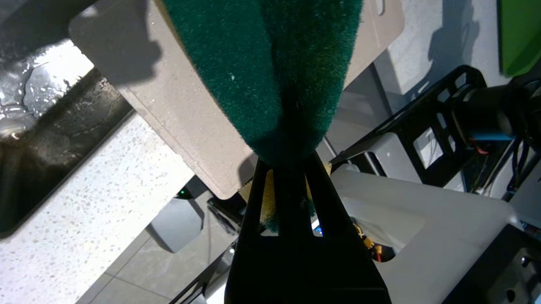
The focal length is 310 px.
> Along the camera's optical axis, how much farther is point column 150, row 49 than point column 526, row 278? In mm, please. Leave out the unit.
70
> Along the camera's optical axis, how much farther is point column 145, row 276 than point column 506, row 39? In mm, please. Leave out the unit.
737
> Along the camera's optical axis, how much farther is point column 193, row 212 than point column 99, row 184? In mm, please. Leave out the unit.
830
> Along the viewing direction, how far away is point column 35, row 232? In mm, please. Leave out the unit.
278
